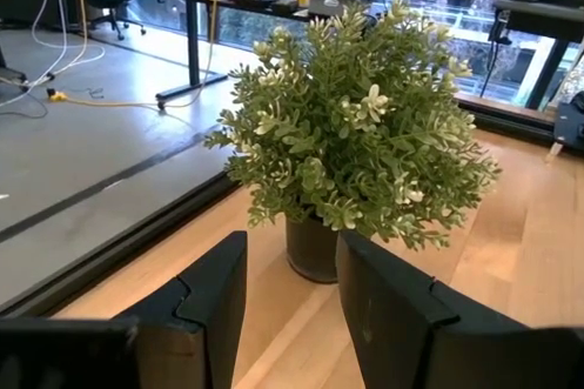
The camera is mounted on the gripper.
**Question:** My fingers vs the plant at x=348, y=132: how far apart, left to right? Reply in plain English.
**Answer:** 42 mm to the right, roughly.

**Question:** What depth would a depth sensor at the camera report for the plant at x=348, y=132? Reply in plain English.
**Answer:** Around 226 mm.

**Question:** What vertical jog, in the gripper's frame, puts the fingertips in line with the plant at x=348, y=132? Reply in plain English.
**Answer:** 5 mm up in the wrist view.

